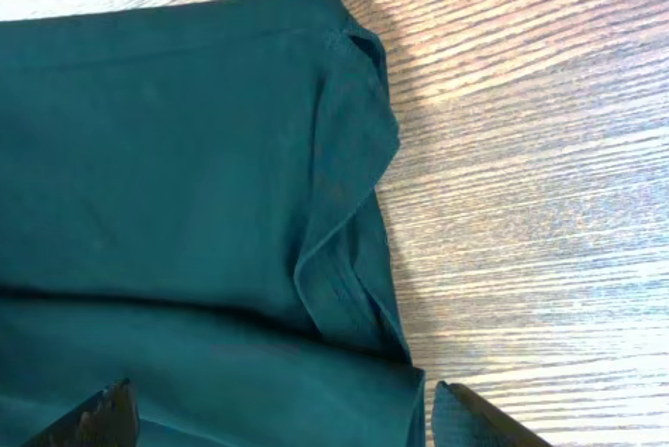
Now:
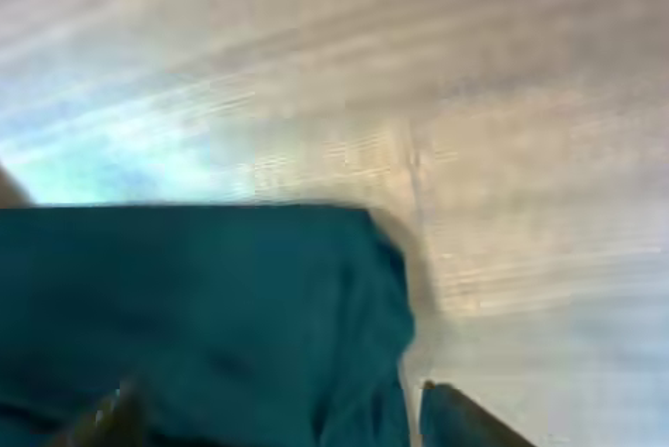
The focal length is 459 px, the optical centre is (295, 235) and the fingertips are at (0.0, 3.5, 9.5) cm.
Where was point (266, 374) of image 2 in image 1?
[232, 212]
